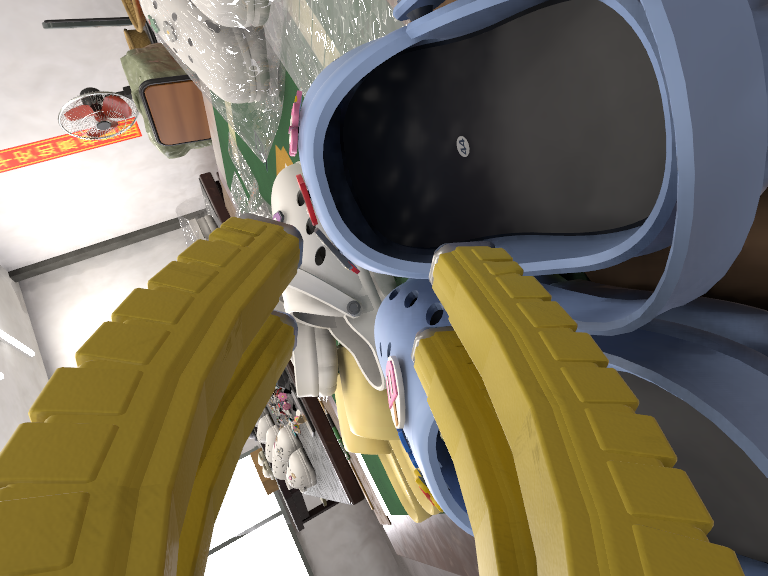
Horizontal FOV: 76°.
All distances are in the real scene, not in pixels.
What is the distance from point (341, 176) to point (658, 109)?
264 mm

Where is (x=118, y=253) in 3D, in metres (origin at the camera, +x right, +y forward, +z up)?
(-3.806, 7.072, 0.495)

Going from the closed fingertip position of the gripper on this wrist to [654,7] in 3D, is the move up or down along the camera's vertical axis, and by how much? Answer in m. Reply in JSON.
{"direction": "up", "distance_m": 0.058}

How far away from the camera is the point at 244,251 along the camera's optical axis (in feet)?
0.388

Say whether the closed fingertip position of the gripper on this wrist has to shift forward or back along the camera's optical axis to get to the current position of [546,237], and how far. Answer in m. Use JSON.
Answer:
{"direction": "forward", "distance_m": 0.061}

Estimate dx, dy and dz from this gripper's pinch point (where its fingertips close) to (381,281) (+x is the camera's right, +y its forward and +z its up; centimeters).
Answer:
(0.4, 31.7, 1.1)

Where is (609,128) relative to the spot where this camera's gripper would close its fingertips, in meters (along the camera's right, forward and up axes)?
(0.081, 0.015, 0.057)

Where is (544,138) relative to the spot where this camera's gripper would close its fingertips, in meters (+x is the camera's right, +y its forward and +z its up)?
(0.068, 0.042, 0.062)

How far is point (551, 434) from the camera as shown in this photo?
0.274 feet

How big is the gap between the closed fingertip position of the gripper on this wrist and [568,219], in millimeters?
97

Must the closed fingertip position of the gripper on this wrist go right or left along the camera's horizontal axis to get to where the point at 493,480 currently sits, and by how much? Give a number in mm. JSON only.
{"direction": "right", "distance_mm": 31}

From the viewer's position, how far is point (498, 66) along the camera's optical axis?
195 millimetres

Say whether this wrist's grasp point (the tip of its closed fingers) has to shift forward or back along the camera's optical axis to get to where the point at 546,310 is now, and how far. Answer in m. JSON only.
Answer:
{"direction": "back", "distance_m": 0.033}

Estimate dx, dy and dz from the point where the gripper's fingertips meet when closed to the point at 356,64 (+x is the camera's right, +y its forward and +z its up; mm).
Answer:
(-4, 43, 91)

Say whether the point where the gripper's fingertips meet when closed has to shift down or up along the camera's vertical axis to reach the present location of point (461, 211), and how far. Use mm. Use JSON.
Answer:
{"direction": "up", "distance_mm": 45}

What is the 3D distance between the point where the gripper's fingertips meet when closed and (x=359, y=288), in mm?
313

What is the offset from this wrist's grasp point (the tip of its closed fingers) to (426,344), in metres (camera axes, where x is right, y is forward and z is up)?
(0.020, 0.003, -0.012)

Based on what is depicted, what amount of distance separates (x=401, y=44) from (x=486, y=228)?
0.096m

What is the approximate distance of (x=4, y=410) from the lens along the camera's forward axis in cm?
472.6

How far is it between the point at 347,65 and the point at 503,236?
105mm
